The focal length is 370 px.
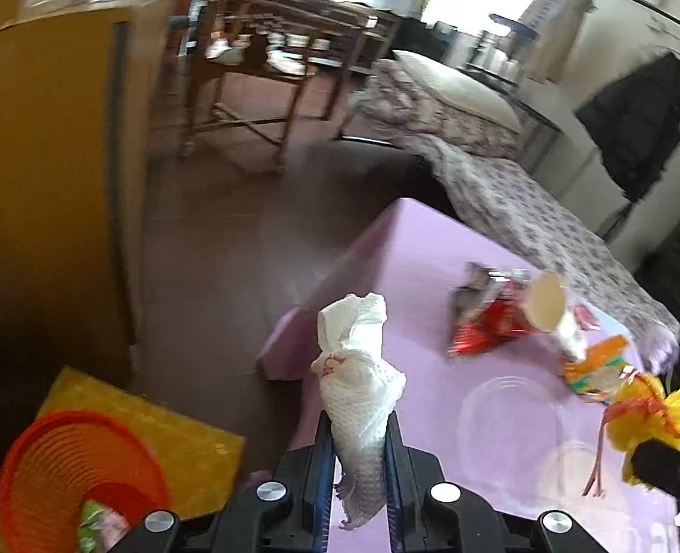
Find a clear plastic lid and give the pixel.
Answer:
(513, 419)

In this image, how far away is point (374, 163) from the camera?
1833 mm

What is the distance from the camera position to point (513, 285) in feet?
1.234

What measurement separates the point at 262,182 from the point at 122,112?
103.8 centimetres

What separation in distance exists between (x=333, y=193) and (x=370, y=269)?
1070 millimetres

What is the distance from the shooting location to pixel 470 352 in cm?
33.1

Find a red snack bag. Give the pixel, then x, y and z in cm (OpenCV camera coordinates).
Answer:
(483, 324), at (14.2, 4.5, 34.0)

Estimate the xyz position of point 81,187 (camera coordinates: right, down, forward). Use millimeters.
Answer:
(-336, -129, 383)

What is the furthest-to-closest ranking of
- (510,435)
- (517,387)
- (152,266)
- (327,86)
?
(327,86) > (152,266) > (517,387) > (510,435)

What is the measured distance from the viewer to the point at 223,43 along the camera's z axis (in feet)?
3.859

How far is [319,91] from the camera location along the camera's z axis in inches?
101.69

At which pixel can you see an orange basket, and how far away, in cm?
(78, 485), 34.1 cm

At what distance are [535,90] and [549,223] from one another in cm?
121.1

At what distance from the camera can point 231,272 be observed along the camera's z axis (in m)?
0.995

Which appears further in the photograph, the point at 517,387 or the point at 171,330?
the point at 171,330

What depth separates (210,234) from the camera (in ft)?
3.554

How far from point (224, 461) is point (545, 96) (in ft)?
8.053

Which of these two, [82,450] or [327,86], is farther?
[327,86]

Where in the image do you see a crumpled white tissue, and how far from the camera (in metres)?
(358, 366), 0.107 metres

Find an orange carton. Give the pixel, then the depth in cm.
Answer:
(596, 372), 34.8 cm

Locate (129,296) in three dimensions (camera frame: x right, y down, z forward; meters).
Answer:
(-0.361, 0.022, 0.554)

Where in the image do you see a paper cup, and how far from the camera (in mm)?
(554, 312), 314 mm

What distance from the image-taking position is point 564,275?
921 mm
